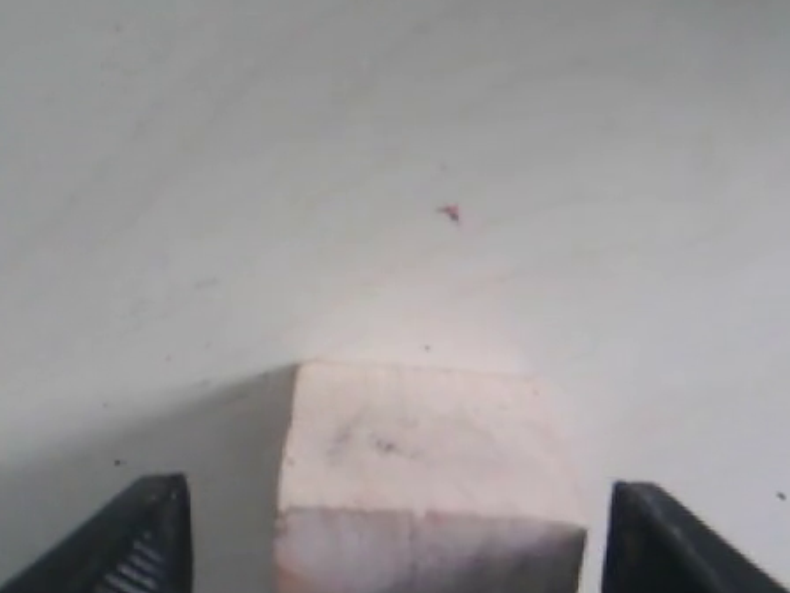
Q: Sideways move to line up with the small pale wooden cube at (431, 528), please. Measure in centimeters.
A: Right: 0.2cm
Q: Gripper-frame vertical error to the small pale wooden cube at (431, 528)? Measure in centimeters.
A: Up: 1.1cm
